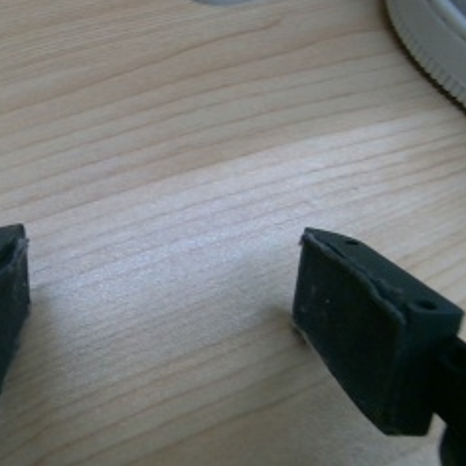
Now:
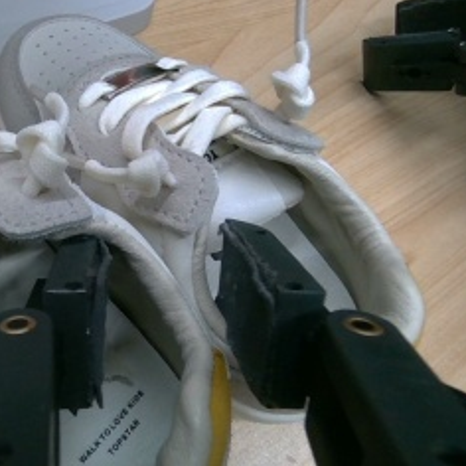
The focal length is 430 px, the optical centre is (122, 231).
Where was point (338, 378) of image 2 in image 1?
on the gripper
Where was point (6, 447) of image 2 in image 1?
on the gripper
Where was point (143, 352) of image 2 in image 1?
out of view
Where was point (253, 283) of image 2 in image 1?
on the gripper
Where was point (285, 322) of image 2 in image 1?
on the gripper
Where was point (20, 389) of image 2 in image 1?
on the gripper
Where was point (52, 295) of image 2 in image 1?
on the gripper
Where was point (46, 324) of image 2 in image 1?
on the gripper
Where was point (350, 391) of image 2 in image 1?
on the gripper
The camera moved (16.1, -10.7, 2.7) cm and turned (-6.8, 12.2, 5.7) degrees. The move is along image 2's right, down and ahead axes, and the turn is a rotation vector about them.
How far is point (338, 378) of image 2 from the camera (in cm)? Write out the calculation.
Match in image 1: it moves with the camera, so can't triangulate
Estimated depth ≈ 6.2 cm
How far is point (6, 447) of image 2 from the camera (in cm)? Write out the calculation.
Match in image 1: it moves with the camera, so can't triangulate
Estimated depth ≈ 4.8 cm
